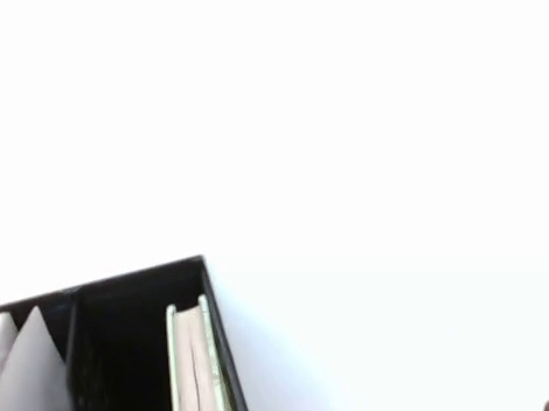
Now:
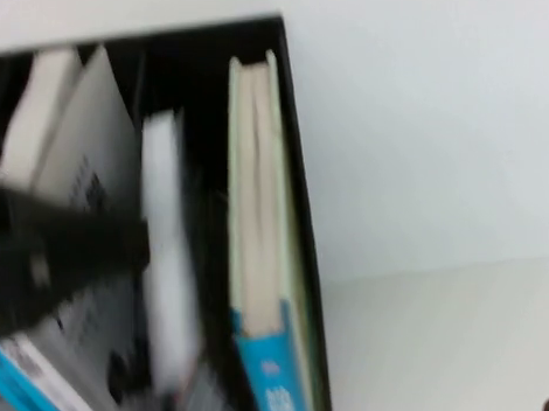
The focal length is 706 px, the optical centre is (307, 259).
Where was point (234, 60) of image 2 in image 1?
[170, 308]
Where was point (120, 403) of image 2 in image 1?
out of view
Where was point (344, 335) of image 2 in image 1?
out of view
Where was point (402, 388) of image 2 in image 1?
out of view
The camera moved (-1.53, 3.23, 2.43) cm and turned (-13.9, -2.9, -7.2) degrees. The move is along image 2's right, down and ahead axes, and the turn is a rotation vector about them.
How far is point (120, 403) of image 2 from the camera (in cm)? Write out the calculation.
In image 1: out of view, so can't triangulate
Estimated depth ≈ 40.6 cm
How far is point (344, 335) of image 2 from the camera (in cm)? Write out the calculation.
In image 1: out of view, so can't triangulate
Estimated depth ≈ 58.9 cm
